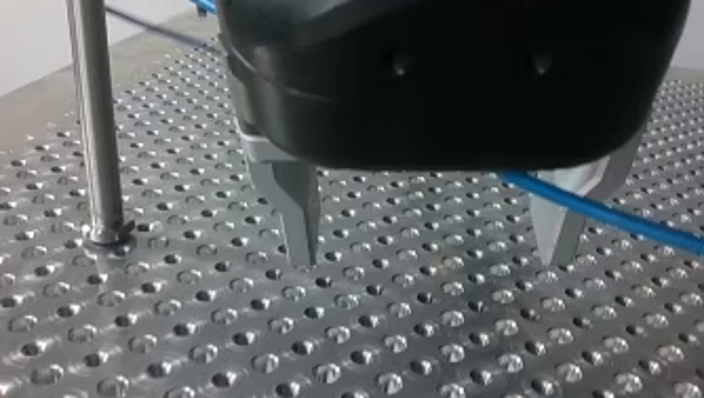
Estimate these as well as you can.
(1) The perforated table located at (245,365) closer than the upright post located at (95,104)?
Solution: yes
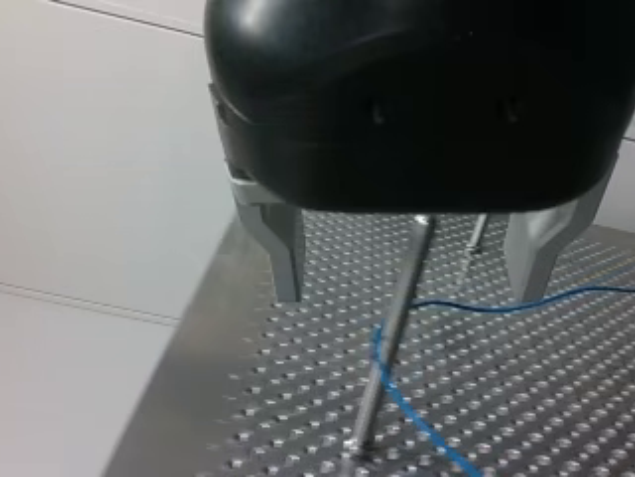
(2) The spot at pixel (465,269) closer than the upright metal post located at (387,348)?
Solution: no
